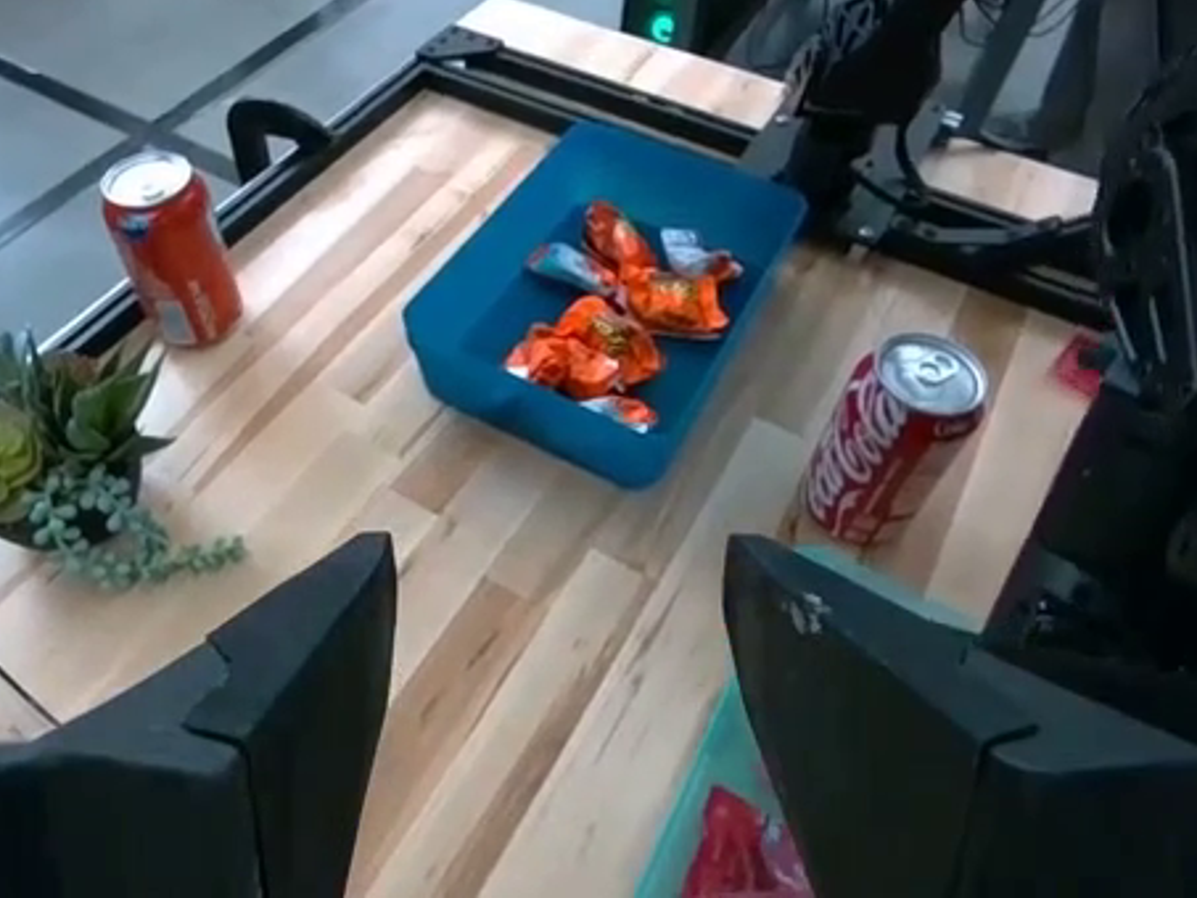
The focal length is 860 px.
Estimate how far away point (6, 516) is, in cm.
44.8
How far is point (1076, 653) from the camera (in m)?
0.243
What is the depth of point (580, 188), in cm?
67.6
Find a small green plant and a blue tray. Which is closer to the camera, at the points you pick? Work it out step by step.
Small green plant: pixel (43, 450), depth ≈ 45.6 cm
Blue tray: pixel (677, 188), depth ≈ 64.5 cm
Comparison: 45.6 < 64.5
Closer to the camera: small green plant
